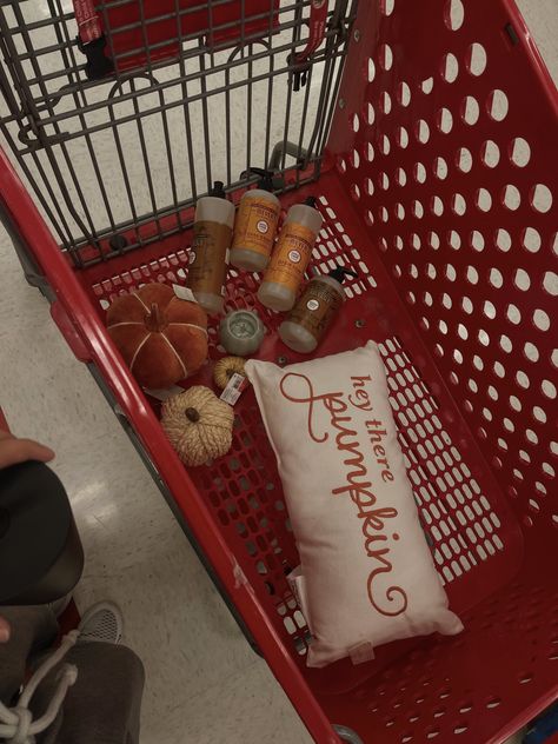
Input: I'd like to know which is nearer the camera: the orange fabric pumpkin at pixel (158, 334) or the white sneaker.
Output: Closer: the orange fabric pumpkin
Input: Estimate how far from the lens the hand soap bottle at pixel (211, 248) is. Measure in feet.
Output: The depth is 5.1 feet.
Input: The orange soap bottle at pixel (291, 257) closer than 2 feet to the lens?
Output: No.
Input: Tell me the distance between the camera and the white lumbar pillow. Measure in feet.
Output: It's roughly 4.7 feet from the lens.
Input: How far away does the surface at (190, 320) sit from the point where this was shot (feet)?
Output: Maybe 4.9 feet.
